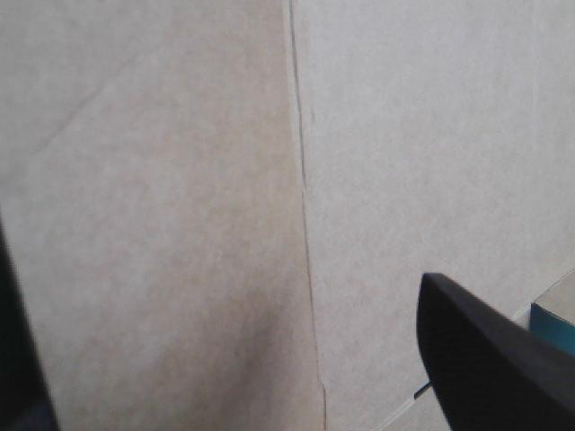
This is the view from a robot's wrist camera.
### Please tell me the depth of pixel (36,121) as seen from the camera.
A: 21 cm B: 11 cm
B

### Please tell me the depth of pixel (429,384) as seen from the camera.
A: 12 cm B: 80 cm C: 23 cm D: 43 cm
C

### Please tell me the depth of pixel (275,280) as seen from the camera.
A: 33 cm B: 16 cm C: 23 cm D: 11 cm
B

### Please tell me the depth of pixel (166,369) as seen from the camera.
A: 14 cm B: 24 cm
A

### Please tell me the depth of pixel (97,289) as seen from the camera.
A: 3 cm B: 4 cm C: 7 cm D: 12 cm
D

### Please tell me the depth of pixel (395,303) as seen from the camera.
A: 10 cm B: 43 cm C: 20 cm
C

